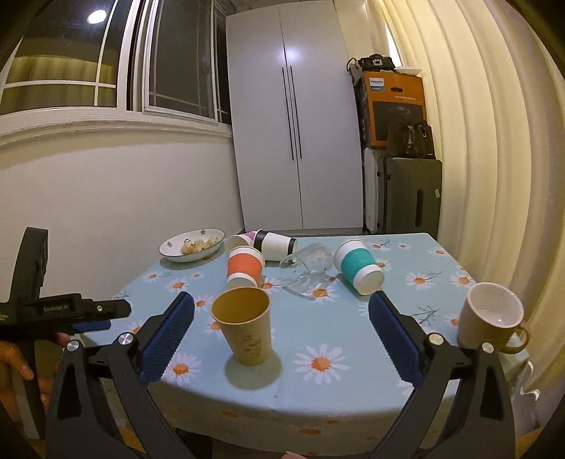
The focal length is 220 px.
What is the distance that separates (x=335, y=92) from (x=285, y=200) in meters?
0.980

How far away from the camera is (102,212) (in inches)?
22.90

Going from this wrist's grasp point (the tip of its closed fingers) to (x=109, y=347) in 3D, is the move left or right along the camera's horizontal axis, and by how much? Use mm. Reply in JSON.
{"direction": "left", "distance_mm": 65}

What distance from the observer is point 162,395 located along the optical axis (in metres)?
0.227

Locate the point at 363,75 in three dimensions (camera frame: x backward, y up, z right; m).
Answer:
(-1.052, 1.044, 0.547)

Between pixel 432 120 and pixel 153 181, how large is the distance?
5.331 ft

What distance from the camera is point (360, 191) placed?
63.77 inches

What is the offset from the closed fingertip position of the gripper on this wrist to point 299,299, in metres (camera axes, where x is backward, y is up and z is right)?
(-0.238, -0.077, 0.033)

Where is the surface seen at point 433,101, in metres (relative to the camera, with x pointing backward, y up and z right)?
(-0.891, 0.823, 0.948)

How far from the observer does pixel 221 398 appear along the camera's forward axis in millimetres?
191

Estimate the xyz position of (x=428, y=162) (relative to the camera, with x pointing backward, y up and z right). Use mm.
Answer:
(-974, 414, 846)

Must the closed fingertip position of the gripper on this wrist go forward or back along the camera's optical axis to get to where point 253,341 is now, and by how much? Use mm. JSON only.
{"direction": "forward", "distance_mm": 92}

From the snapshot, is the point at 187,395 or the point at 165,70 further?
the point at 165,70

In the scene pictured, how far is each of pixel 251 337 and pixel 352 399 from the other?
0.442 feet

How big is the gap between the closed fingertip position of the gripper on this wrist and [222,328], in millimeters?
121

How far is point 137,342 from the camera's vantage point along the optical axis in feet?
0.207

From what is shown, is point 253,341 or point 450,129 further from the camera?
point 450,129

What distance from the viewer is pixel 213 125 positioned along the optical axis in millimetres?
1375

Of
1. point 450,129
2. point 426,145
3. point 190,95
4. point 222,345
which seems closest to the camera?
point 222,345

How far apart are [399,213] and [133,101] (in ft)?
4.980

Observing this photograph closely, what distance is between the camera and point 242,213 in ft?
6.266

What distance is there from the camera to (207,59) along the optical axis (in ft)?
4.023

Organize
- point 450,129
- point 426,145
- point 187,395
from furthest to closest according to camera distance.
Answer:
1. point 426,145
2. point 450,129
3. point 187,395

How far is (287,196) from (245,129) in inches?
25.88

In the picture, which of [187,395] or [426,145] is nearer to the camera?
[187,395]

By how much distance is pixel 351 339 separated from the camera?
26.4cm

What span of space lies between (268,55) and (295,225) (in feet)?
4.902
